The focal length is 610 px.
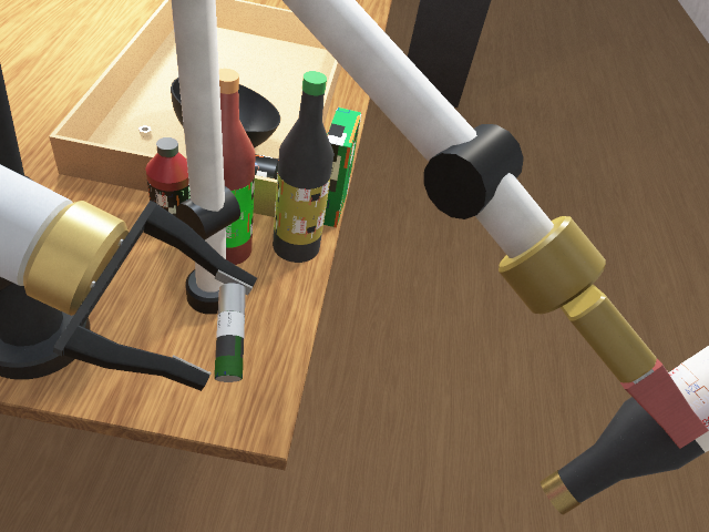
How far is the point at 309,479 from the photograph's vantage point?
1.550 m

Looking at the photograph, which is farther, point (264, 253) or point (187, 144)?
point (264, 253)

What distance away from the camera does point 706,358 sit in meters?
0.454

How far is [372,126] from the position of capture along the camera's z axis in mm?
2668

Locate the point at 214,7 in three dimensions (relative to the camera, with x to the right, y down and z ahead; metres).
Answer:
(-0.134, -0.247, 0.582)

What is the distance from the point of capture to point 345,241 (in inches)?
84.94

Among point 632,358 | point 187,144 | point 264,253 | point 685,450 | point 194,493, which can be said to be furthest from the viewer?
point 194,493

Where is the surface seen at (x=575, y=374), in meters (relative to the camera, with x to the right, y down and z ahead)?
(0.690, 0.337, 1.905)

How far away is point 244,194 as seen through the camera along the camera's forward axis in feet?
2.763

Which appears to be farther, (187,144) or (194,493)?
(194,493)

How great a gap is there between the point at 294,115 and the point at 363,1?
1.985 feet

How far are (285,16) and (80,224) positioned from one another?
1150 mm

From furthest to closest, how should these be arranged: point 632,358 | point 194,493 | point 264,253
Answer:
point 194,493 → point 264,253 → point 632,358

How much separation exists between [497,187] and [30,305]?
21.87 inches

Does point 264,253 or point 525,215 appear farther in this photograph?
point 264,253

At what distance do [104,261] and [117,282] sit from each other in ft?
1.753

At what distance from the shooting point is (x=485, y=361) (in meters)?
1.886

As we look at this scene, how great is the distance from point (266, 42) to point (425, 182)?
1.079 m

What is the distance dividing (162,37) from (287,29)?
27.9 centimetres

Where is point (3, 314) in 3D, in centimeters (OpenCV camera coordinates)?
(-40.3, 5.5, 70.0)

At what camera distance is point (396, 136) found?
264.3 cm

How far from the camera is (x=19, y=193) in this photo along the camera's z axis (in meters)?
0.366

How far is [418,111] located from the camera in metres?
0.452
